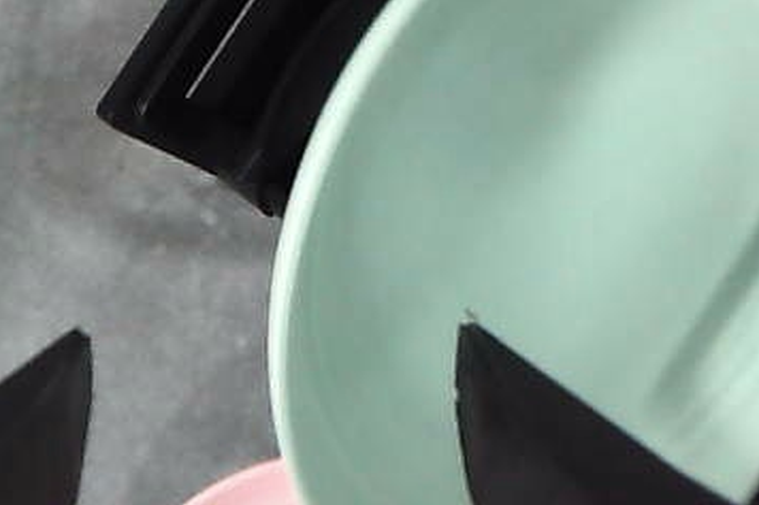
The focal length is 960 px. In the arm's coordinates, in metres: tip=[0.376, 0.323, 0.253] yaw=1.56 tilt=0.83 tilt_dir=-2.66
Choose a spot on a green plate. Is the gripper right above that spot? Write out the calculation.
Green plate: at (615, 199)
Spot straight below the gripper: (583, 426)
Offset right in the picture ≈ 0.028 m
Offset up in the picture ≈ 0.050 m
Picture right, in the arm's axes = (cos(yaw), sin(yaw)) = (cos(1.56), sin(1.56)) = (0.011, 1.000)
Picture up, in the arm's axes = (-sin(yaw), cos(yaw)) = (-1.000, 0.011)
Move = offset right × picture right + offset up × picture up = 0.028 × (0.011, 1.000) + 0.050 × (-1.000, 0.011) = (-0.050, 0.029) m
New position = tip + move = (0.376, 0.323) + (-0.050, 0.029) = (0.326, 0.352) m
Distance to move = √((-0.050)² + 0.029²) = 0.058 m
Lined up (within 0.02 m)? 0.058 ≥ 0.02, so no
